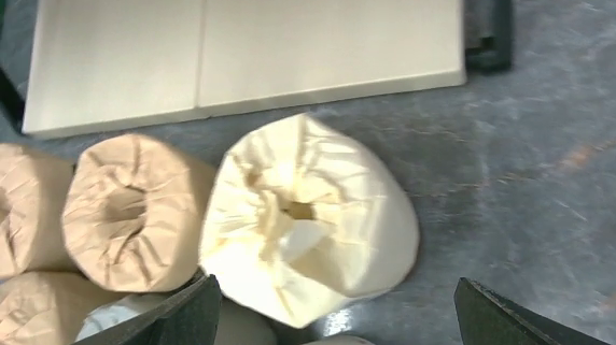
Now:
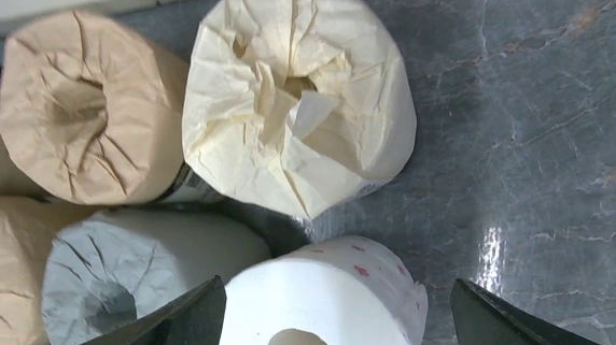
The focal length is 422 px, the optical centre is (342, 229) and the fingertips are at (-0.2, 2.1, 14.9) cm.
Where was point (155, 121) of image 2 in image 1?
[181, 227]
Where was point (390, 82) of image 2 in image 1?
[375, 215]
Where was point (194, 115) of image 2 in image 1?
[211, 227]
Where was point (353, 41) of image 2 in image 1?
[347, 179]
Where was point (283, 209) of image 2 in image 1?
[275, 316]
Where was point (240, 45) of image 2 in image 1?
[255, 175]
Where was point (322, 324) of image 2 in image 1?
out of view
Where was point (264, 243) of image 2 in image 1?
[272, 334]
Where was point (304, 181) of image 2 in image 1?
[291, 296]
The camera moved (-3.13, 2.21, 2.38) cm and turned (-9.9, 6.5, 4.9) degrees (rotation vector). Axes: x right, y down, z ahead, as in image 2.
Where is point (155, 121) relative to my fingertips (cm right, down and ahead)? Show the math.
In image 1: (181, 227)
Lens distortion: small
Corrected for the turn = (181, 227) rotated by (9.9, -6.5, -4.9) degrees = (118, 168)
Shift in y = 168 − 121 = 47 px
Pixels from centre = 168 − 229 = -61 px
Depth = (focal length × move down − pixels from centre × move ahead) / shift = (422 × 2.21 − (-61) × 2.38) / 47 = (932.62 − (-145.18)) / 47 = 1077.8 / 47 = 22.9 cm
Right of the camera ≈ -10.3 cm
Down from the camera ≈ -6.0 cm
From the fingertips = (right, down, depth) − fingertips = (-10.3, -6.0, 22.9) − (-0.2, 2.1, 14.9) = (-10.1, -8.1, 8.0) cm
Between the fingers? no
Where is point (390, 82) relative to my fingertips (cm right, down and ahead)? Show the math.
In image 1: (375, 215)
Lens distortion: small
Corrected for the turn = (375, 215) rotated by (9.9, -6.5, -4.9) degrees = (323, 140)
Shift in x = 323 − 390 = -67 px
Pixels from centre = 323 − 342 = -19 px
Depth = (focal length × move right − pixels from centre × move ahead) / shift = (422 × (-3.13) − (-19) × 2.38) / (-67) = (-1320.86 − (-45.22)) / (-67) = -1275.64 / (-67) = 19.0 cm
Right of the camera = (x − centre x) × depth / focal length = (390 − 342) × 19.0 / 422 = 2.2 cm
Down from the camera = (y − centre y) × depth / focal length = (82 − 229) × 19.0 / 422 = -6.6 cm
From the fingertips = (right, down, depth) − fingertips = (2.2, -6.6, 19.0) − (-0.2, 2.1, 14.9) = (2.4, -8.7, 4.1) cm
Between the fingers? no
